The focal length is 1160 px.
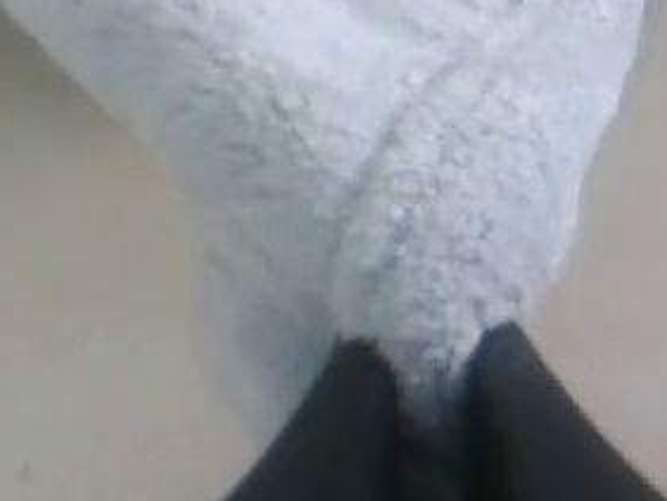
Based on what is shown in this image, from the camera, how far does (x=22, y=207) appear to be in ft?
0.98

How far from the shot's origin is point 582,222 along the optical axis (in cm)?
32.1

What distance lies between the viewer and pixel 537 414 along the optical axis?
0.312 ft

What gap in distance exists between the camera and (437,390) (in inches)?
4.41

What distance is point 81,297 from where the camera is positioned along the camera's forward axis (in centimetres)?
29.2

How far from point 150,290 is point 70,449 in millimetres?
42

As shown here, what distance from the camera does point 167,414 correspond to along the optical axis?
11.09 inches

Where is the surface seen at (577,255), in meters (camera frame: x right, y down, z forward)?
(0.067, 0.001, 0.317)

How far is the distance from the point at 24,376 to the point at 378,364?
7.64 inches

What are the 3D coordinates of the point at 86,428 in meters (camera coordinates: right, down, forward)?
(-0.056, 0.040, 0.278)

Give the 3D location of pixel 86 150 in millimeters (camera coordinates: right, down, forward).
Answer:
(-63, -26, 306)

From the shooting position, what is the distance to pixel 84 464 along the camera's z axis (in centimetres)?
27.5

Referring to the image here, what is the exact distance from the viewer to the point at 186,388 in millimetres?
286

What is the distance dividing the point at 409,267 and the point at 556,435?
0.106ft

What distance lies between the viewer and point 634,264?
31.9 cm
